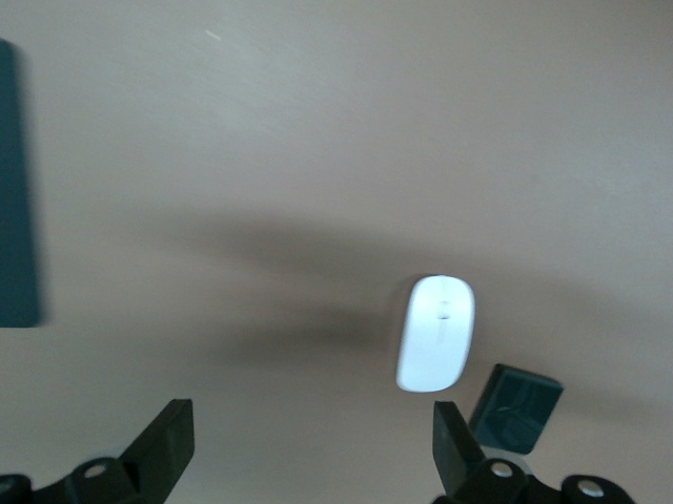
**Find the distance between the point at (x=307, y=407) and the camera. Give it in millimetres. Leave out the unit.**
375

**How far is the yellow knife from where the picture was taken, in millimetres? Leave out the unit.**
not found

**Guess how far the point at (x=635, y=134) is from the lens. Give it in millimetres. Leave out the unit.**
357

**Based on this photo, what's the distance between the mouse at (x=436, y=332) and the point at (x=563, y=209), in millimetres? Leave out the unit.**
160

